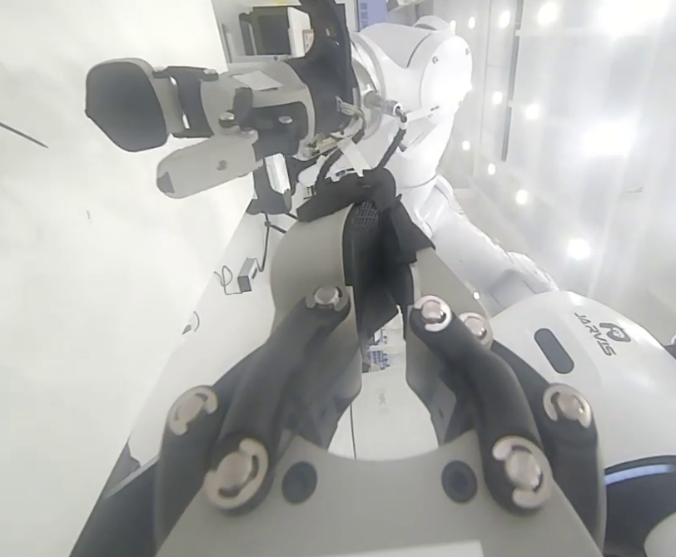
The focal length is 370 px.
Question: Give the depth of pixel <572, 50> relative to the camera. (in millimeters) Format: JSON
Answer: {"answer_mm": 3977}

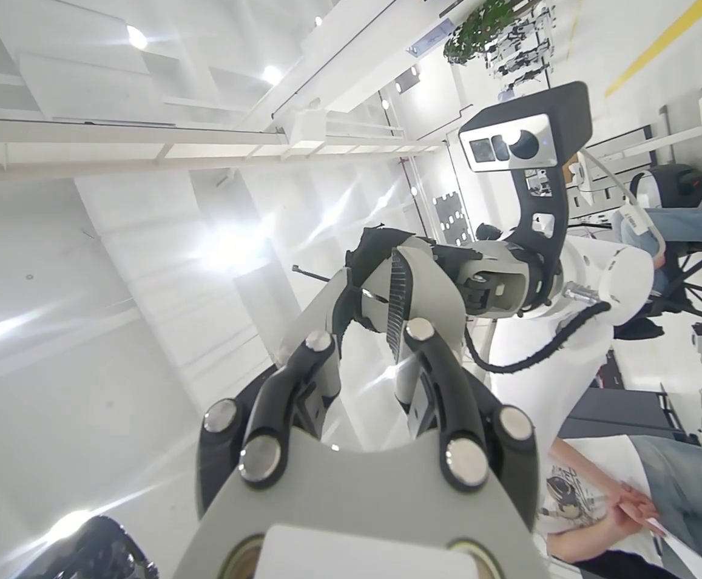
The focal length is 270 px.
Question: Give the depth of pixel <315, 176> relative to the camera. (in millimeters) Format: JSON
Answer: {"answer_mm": 5614}

